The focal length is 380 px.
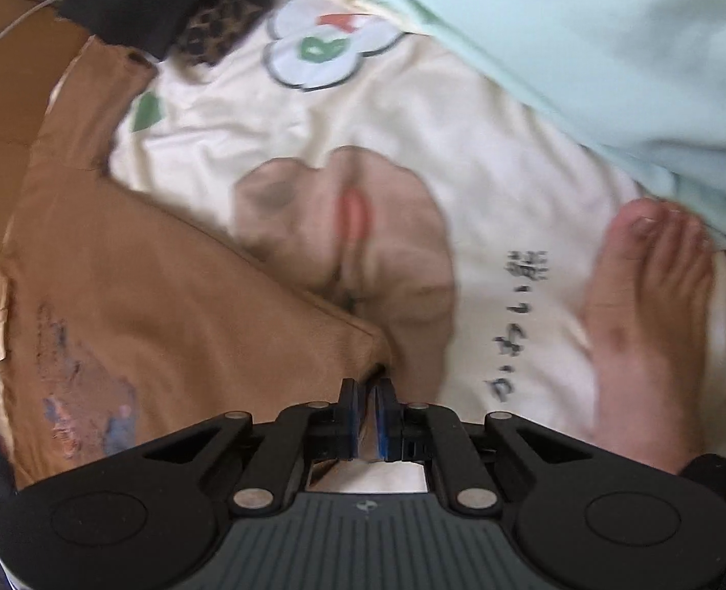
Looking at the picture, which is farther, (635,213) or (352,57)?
(352,57)

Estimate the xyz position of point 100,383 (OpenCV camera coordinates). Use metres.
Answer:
(-0.289, 0.096, 0.337)

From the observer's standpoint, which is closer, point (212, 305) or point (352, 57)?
point (352, 57)

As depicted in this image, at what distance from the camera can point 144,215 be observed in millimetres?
305

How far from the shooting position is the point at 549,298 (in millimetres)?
209

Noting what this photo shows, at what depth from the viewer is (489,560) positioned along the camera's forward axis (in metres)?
0.041

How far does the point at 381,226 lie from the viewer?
240mm

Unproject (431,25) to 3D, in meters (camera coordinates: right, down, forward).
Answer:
(0.044, -0.179, 0.203)

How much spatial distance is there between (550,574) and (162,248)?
33.9 centimetres

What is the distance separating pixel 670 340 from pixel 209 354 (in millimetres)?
327

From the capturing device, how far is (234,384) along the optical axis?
0.278 m

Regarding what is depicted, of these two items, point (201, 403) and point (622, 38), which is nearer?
point (622, 38)

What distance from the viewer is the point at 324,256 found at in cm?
25.4

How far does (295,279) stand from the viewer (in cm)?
26.1

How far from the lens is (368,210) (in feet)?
0.796

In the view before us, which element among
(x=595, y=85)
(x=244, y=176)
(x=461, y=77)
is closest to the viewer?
(x=595, y=85)

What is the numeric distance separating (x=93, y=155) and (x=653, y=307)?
52.2 cm

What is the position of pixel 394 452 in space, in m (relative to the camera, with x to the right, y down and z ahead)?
(0.008, 0.042, 0.096)

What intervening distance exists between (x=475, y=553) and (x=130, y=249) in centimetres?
36.6

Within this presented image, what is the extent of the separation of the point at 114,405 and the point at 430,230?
0.359 metres

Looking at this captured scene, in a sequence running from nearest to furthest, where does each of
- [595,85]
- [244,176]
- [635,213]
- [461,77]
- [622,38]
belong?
[622,38]
[595,85]
[635,213]
[461,77]
[244,176]

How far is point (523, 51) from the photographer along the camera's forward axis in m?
0.160

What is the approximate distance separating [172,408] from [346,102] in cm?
29.0
